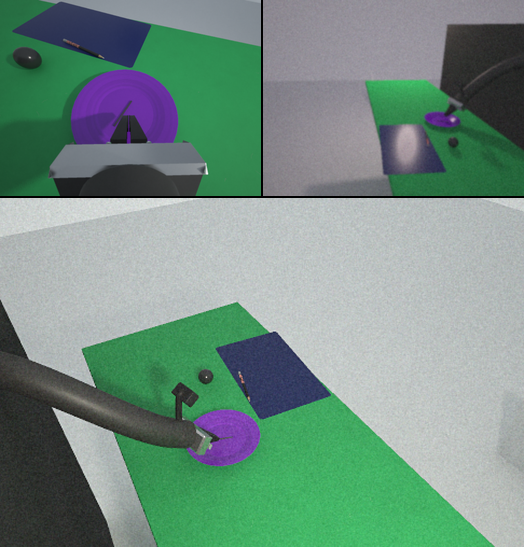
What depth would a depth sensor at the camera report for the ball near (27,57)? I need it in centimetres. Round it. Just the number.
Answer: 20
The pen near (82,48) — depth? I need it in centimetres. Round it. Just the number.
Answer: 26
Okay, point (239,67) versus point (1,111): which one's closer to the camera?
Answer: point (1,111)
Depth of the plate near (113,101) from the viewer? I need it in centimetres. Round it. Just the number.
Answer: 20
Please report the distance between the lens and point (191,81). I need it in centimetres. Round it. Just the number.
Answer: 24
From this vantage point, how far off is point (209,123)? I need it in centimetres. Round it. Just the number.
Answer: 19
Could you tell me how far apart the ball near (27,57) and the pen near (82,48) really are? I need it in centimetres. Round it. Just the number.
Answer: 11
Depth of point (56,45) from the viewer? I need it in centimetres. Round it. Just the number.
Answer: 27
